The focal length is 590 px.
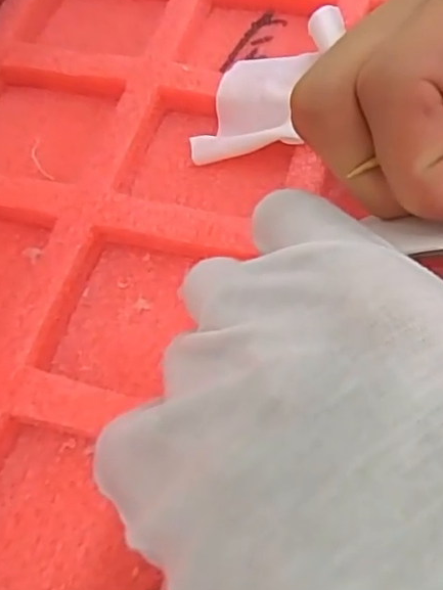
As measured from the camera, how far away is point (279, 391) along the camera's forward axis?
107mm

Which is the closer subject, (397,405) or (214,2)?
(397,405)

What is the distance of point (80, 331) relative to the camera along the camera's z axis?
22.0 centimetres

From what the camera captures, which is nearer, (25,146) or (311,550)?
(311,550)

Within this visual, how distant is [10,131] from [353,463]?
0.226 metres

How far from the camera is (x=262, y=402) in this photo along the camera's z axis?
10.8cm

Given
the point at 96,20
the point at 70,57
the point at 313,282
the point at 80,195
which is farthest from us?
the point at 96,20

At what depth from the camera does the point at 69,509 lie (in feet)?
0.640

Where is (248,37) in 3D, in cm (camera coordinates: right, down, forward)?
(1.3, -12.4, 27.2)

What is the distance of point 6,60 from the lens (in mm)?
266

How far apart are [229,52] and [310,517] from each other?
0.749 ft

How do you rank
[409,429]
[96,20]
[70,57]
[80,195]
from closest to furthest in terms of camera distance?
[409,429], [80,195], [70,57], [96,20]

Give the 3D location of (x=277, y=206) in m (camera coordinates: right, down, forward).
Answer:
(0.014, -0.022, 0.141)

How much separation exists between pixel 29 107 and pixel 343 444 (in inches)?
9.04

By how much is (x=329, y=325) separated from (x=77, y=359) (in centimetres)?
12.9

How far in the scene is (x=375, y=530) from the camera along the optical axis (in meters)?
0.093

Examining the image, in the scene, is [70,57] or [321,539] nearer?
[321,539]

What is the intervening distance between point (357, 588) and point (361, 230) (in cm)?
7.0

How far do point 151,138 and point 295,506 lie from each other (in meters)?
0.189

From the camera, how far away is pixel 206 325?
0.448 feet

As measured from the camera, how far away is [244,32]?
275 mm

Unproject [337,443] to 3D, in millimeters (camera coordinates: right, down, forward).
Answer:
(20, 24, 100)

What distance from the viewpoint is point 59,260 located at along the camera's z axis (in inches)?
8.56
